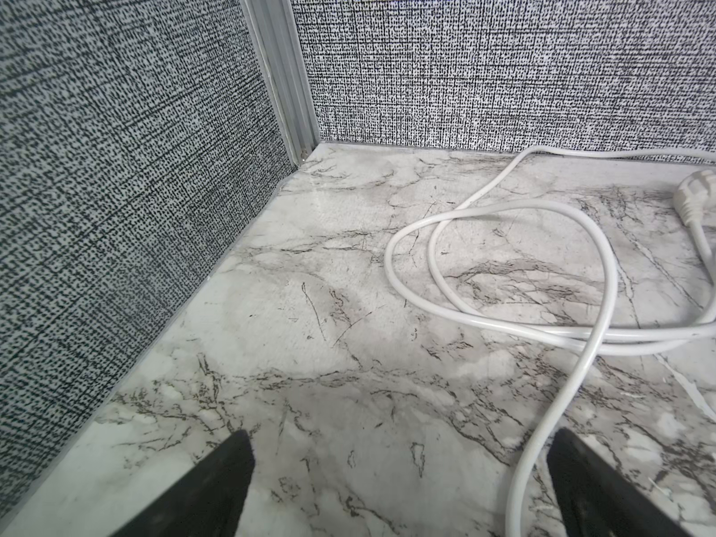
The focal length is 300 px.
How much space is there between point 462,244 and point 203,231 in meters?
0.276

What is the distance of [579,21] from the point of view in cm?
29.2

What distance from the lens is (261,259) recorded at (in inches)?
11.26

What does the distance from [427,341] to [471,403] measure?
47mm

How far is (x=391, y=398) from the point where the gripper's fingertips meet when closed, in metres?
0.092

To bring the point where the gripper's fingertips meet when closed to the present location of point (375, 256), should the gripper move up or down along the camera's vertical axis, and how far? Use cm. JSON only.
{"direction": "up", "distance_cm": 6.2}

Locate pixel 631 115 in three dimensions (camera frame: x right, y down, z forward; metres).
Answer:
(0.316, -0.167, 0.312)

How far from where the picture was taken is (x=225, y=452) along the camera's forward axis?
0.283 feet

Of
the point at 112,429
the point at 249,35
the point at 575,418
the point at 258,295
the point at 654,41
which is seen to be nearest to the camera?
the point at 575,418

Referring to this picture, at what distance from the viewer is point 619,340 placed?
6.99 inches

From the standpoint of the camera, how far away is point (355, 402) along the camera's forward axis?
0.184 m

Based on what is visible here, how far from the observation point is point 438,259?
25.7 cm

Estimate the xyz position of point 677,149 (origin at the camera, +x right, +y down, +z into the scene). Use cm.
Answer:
(35.9, -12.6, 29.5)

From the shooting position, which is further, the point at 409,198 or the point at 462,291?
the point at 409,198

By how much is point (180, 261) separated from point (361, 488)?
0.903 ft

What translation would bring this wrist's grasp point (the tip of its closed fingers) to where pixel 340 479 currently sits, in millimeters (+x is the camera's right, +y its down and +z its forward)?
(-21, 53, 65)

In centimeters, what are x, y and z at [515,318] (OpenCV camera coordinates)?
(11.5, 3.4, 20.5)

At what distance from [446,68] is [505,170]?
14.6 centimetres

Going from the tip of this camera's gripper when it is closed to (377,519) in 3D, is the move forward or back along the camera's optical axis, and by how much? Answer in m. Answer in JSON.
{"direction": "forward", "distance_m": 0.051}

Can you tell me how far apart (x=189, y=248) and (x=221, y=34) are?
0.224m

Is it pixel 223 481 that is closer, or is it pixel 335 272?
pixel 223 481

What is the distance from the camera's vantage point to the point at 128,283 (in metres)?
0.288

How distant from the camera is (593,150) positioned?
34.3cm

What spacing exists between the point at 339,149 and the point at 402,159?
9.1 centimetres

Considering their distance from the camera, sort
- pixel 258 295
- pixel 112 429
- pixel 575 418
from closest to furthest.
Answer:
pixel 575 418
pixel 112 429
pixel 258 295

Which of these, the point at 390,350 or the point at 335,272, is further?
the point at 335,272

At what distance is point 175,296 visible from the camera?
0.328m
